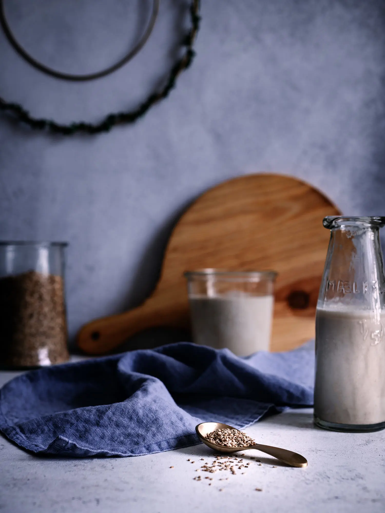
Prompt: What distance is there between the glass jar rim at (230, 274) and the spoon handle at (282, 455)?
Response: roughly 29.6 centimetres

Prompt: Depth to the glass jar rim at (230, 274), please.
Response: roughly 82.9 centimetres

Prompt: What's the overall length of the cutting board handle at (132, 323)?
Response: roughly 14.4 centimetres

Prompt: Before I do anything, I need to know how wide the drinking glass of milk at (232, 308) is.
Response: roughly 10.5 centimetres

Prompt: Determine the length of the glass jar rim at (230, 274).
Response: roughly 10.6 centimetres

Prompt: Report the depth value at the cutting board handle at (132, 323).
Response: roughly 90.8 centimetres

